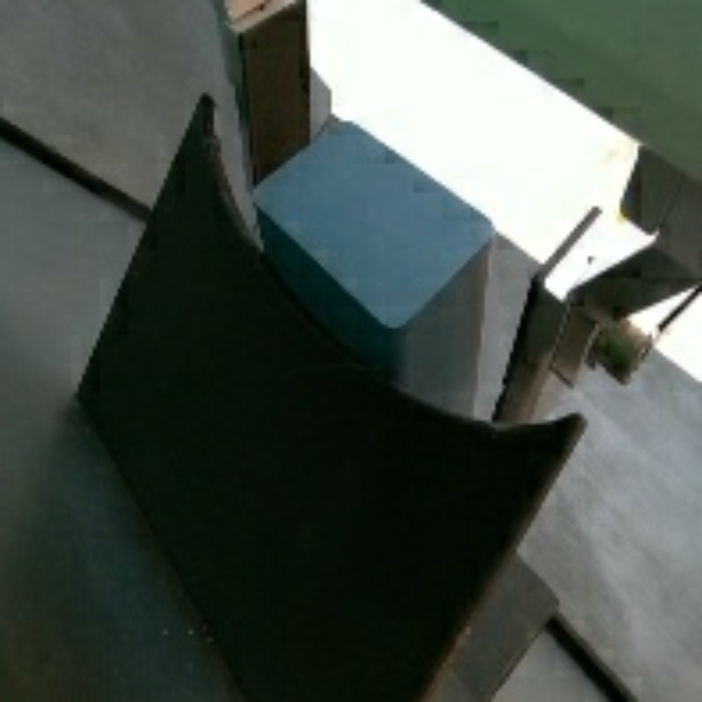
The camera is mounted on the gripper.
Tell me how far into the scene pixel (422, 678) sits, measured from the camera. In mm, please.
98
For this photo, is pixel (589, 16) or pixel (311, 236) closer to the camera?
pixel (589, 16)
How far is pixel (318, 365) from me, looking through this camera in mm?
120
